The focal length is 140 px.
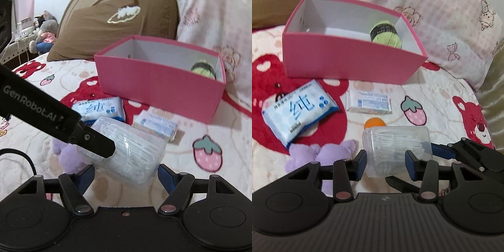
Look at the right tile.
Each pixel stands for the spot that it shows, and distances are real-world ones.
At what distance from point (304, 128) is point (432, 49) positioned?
458 millimetres

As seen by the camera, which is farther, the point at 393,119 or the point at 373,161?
the point at 393,119

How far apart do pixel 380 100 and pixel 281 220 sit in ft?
0.874

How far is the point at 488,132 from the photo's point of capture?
16.91 inches

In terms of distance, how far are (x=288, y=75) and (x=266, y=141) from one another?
0.134 metres

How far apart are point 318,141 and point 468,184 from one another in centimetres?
21.9

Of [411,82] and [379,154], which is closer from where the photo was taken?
[379,154]

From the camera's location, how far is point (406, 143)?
0.561 feet

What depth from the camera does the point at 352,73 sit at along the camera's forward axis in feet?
0.908

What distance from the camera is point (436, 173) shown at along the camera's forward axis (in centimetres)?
8.0

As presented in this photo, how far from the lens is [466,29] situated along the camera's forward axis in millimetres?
360

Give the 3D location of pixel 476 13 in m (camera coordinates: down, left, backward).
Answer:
(-0.408, -0.357, -0.309)

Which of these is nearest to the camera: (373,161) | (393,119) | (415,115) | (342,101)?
(373,161)

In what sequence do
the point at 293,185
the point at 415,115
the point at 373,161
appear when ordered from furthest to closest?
the point at 415,115 > the point at 373,161 > the point at 293,185

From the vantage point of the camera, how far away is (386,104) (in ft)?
0.949

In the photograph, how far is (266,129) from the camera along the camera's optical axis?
0.187m

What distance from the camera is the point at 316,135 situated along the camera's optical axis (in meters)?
0.227

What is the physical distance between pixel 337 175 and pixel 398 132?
0.348 ft

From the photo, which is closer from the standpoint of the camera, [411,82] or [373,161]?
[373,161]

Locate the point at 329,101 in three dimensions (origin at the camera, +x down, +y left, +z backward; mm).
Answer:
(-41, 82, -235)

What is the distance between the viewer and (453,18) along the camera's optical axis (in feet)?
1.107

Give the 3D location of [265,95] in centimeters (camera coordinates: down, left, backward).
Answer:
(-5.2, 21.0, -20.6)

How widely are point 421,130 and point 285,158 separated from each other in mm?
201
